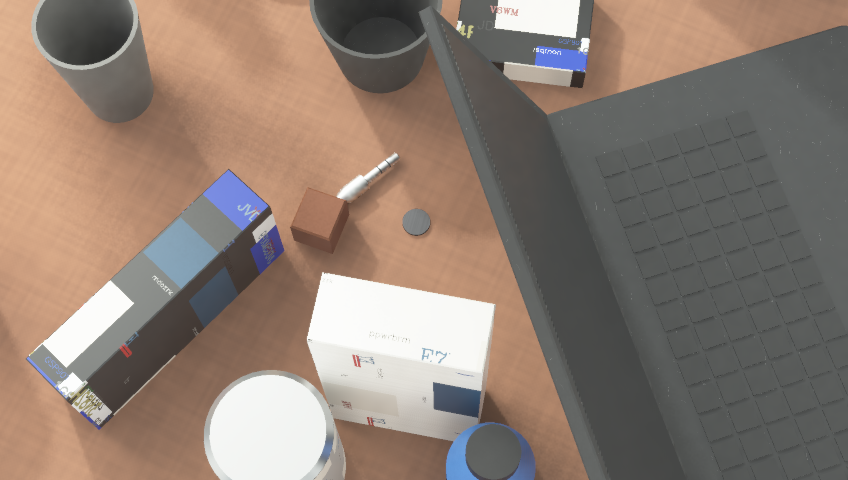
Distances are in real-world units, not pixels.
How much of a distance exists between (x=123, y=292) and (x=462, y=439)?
0.226 meters

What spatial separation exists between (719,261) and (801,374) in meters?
0.090

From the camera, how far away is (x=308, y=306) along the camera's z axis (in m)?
0.922

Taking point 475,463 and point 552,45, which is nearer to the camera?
point 475,463

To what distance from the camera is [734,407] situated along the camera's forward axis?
0.882m

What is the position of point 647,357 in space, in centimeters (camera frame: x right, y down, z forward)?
(14.4, 7.6, 89.5)

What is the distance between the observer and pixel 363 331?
72.3 cm

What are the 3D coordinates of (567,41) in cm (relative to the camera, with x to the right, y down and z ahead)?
(9.9, -13.7, 95.9)

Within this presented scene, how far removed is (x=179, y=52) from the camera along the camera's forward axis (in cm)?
98.8

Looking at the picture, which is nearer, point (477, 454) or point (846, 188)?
point (477, 454)

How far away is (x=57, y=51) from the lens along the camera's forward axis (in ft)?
3.010

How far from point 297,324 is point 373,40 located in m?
0.214

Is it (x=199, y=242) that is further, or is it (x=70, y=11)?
(x=70, y=11)

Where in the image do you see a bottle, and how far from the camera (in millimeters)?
(490, 455), 744 millimeters

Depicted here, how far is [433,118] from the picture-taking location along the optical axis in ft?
3.176

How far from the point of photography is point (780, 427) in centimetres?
87.7

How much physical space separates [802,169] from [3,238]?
54.4cm

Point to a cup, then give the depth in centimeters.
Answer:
(375, 36), 98.6 centimeters

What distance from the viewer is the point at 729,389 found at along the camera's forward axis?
0.886 metres
